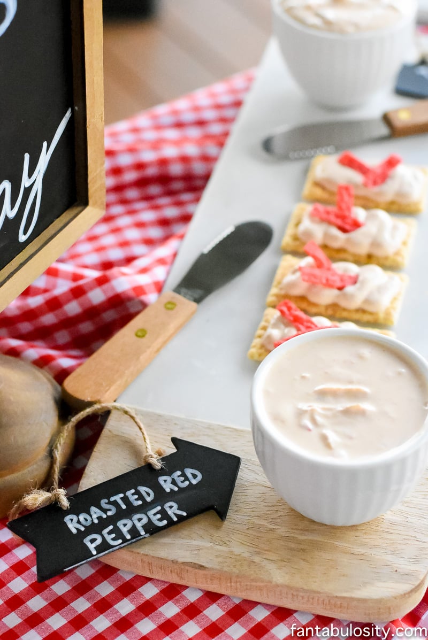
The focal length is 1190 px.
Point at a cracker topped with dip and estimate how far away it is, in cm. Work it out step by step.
Location: (338, 287)
Edge pixels: (274, 277), (401, 300)
Size in the image = √((401 - 274)² + (300 - 277)²) = 129 px
True size ≈ 6.6 cm
Distance from the camera = focal length · true size / size in the image = 1190 · 6.6 / 129 = 60.9 cm
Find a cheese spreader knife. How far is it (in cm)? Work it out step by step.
Location: (164, 317)
Edge pixels: (70, 403), (264, 223)
Size in the image = √((264 - 70)² + (403 - 223)²) = 265 px
True size ≈ 13.6 cm
Distance from the camera = focal length · true size / size in the image = 1190 · 13.6 / 265 = 61.1 cm
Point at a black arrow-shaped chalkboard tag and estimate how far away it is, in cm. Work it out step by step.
Location: (130, 507)
Edge pixels: (35, 545), (240, 463)
Size in the image = √((240 - 35)² + (545 - 463)²) = 221 px
True size ≈ 9.8 cm
Distance from the camera = focal length · true size / size in the image = 1190 · 9.8 / 221 = 52.8 cm
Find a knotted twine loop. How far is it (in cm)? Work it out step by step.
Location: (56, 450)
Edge pixels: (9, 513), (137, 416)
Size in the image = √((137 - 9)² + (513 - 416)²) = 161 px
True size ≈ 7.2 cm
Distance from the camera = focal length · true size / size in the image = 1190 · 7.2 / 161 = 53.2 cm
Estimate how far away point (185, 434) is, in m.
0.561
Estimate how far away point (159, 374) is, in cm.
59.6
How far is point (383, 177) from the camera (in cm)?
67.4
